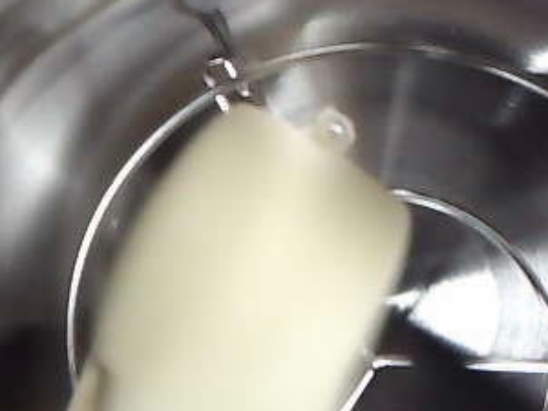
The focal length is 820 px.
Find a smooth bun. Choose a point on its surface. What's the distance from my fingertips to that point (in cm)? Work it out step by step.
Where the fingertips would meet: pixel (224, 350), depth ~ 12.3 cm
Smooth bun: pixel (231, 340), depth ~ 10.4 cm
Ahead = object depth - fingertip depth = 10.4 - 12.3 = -1.9 cm
Right of the fingertips ~ 0.1 cm
Down from the fingertips ~ -0.6 cm
Total distance = sqrt(ahead**2 + right**2 + down**2) = sqrt((-1.9)**2 + 0.1**2 + (-0.6)**2) = 2.0 cm
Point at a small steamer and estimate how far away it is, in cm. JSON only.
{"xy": [415, 50], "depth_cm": 12.5}
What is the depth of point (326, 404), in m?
0.104
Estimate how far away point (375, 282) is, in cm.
10.5
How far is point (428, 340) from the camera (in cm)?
14.0
